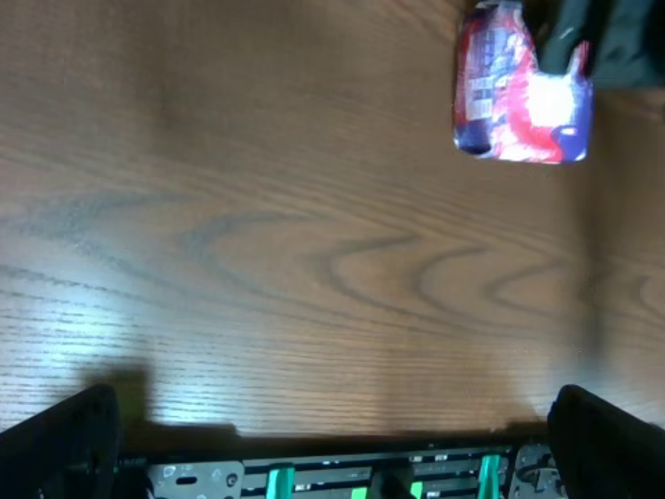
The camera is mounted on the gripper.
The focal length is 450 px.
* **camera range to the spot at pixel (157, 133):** 33.0 cm.
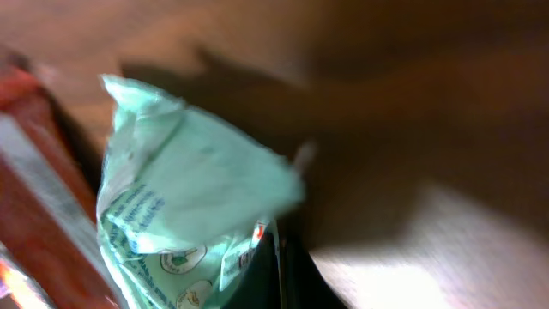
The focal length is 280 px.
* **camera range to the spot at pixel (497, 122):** 6.0 cm.
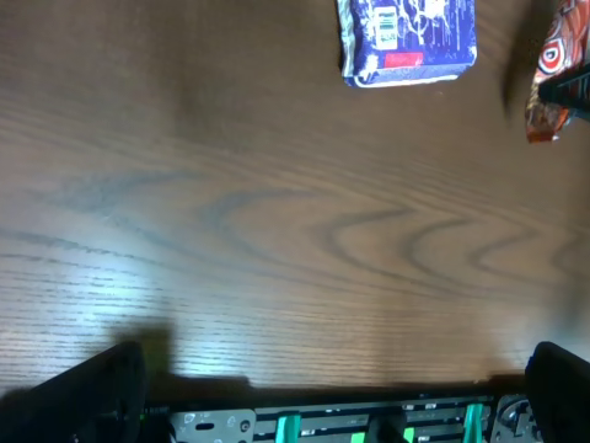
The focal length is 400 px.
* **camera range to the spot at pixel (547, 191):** 48.0 cm.
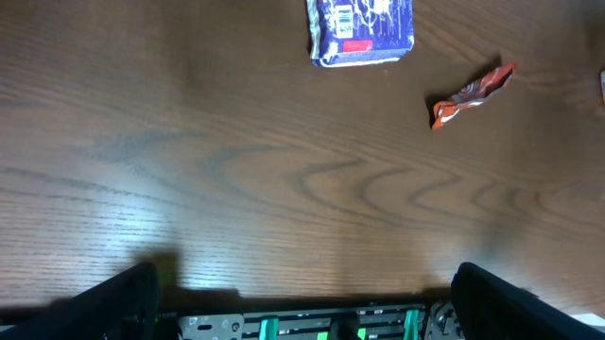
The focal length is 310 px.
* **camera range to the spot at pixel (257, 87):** 36.0 cm.
